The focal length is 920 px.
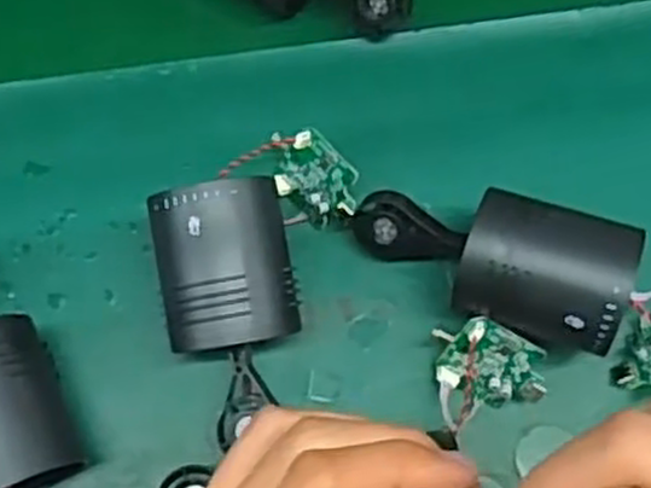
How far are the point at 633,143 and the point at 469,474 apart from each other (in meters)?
0.29

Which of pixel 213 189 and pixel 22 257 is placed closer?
pixel 213 189

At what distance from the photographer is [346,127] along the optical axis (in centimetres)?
45.6

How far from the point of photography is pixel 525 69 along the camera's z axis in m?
0.46

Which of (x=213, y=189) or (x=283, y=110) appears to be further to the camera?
(x=283, y=110)

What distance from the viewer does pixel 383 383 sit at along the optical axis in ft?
1.33

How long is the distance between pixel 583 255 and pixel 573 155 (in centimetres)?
10.7

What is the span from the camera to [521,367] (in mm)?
393

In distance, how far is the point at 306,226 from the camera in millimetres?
425

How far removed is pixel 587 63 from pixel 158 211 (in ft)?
0.76

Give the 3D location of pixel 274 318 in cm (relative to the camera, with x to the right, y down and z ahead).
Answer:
(-2.1, 3.0, 36.8)

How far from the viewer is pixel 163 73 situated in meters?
0.44

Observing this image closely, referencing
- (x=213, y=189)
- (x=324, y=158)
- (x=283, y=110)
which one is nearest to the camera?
(x=213, y=189)

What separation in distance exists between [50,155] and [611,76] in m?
0.28

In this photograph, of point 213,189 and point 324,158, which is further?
point 324,158

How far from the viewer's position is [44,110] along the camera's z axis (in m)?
0.43

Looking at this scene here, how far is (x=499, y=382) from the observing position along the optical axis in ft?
1.31

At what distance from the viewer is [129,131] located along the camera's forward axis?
43.4 centimetres

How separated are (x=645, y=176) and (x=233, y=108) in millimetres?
203

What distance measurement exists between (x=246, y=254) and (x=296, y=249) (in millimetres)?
63

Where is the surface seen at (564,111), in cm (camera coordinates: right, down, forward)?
(11.7, -6.5, 46.3)

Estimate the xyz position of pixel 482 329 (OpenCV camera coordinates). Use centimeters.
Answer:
(6.4, 3.5, 38.6)

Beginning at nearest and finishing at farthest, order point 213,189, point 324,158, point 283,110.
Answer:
1. point 213,189
2. point 324,158
3. point 283,110
